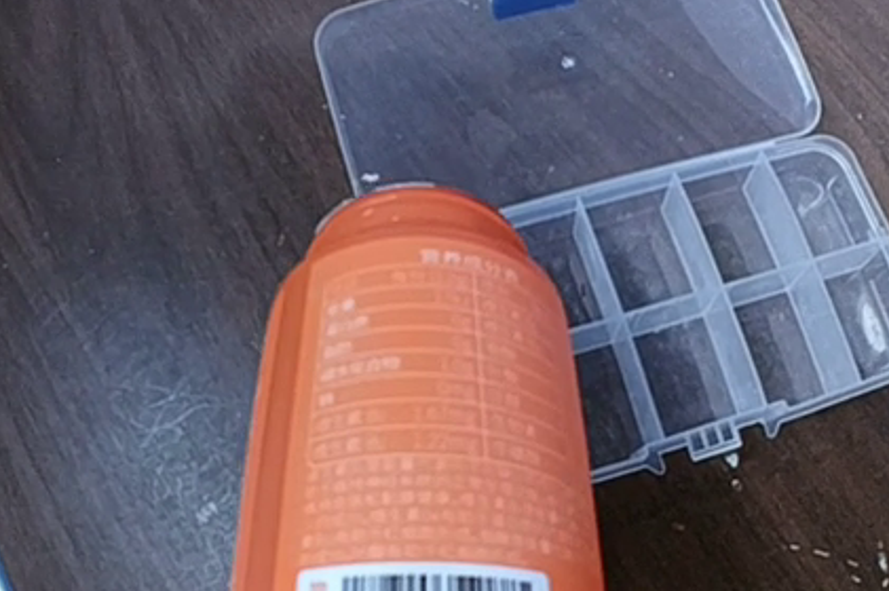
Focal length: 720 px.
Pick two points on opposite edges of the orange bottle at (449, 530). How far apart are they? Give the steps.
Real size ≈ 4.4 cm
Edges: (241, 530), (596, 530)
Apparent size = 596 - 241 = 355 px
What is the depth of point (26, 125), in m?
0.227
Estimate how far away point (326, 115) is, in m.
0.204
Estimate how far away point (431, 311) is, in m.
0.094
